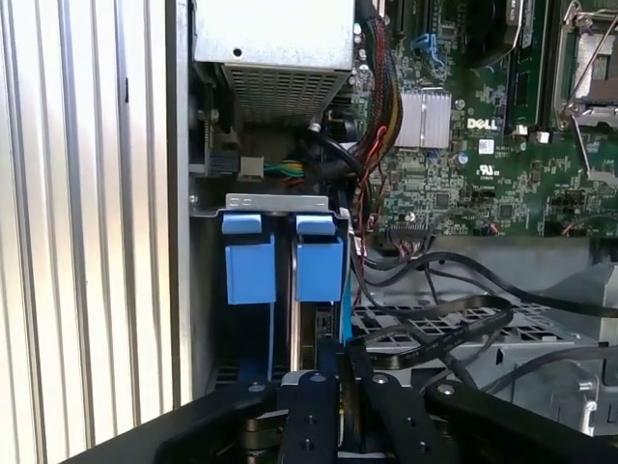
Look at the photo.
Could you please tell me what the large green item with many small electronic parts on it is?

It is a computer motherboard.

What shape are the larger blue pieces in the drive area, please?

Roughly rectangular.

Where along the depth axis is pixel (76, 290), counting from the camera, in inches?

11.9 inches.

Pixel (99, 380) farther than pixel (321, 246) by, in inches?

5.6 inches.

quick check: the point @ (318, 270) or the green motherboard @ (484, 146) closer to cam?

The point @ (318, 270).

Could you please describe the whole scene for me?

The camera looks down into an open computer case, with electronics, a metal box and many cables inside. A black gripper reaches in from the bottom edge of the photo. A ridged, pale surface lies along the left side.

Checking: how far is the point @ (318, 270) from the green motherboard @ (484, 146), in inches?

8.6 inches.

